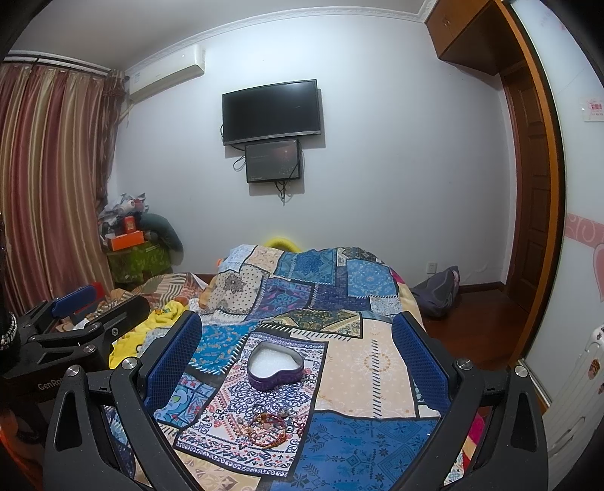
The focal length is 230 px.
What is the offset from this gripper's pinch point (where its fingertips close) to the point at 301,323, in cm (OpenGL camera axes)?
(1.7, -13.8, -40.4)

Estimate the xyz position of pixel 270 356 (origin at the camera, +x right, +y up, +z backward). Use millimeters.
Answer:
(-45, -203, -408)

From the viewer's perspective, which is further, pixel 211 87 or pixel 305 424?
pixel 211 87

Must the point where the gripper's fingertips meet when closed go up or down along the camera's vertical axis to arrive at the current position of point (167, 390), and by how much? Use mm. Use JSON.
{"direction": "down", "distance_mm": 21}

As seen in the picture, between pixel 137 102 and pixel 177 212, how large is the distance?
1.342m

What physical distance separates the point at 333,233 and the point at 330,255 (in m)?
0.701

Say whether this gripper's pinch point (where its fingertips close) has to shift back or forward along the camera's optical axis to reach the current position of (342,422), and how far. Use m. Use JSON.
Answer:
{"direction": "forward", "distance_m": 0.131}

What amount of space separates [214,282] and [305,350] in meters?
0.685

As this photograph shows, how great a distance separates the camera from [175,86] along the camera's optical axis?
61.05 inches

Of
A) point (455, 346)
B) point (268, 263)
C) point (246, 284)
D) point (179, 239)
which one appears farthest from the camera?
point (179, 239)

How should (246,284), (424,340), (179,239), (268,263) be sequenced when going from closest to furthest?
(424,340)
(246,284)
(268,263)
(179,239)

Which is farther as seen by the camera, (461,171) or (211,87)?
(211,87)

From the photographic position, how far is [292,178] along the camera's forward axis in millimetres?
1590

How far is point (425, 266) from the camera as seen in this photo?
1669 millimetres

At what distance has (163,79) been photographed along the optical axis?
4.727ft

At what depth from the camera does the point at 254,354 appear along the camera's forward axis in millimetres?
402

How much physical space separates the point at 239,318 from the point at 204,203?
1.350m

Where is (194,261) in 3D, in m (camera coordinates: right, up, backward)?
(-0.890, -0.106, -1.950)

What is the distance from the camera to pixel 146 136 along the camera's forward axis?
1712mm

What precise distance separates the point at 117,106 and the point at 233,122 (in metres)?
1.504

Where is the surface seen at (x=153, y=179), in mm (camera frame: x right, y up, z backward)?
(-1307, 646, -1813)

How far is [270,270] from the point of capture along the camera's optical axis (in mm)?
989

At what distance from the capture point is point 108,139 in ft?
5.248

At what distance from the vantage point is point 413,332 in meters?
0.097

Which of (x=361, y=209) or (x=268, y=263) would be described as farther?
(x=361, y=209)

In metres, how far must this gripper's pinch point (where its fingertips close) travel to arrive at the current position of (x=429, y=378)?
0.080

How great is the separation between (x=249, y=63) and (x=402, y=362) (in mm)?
2110
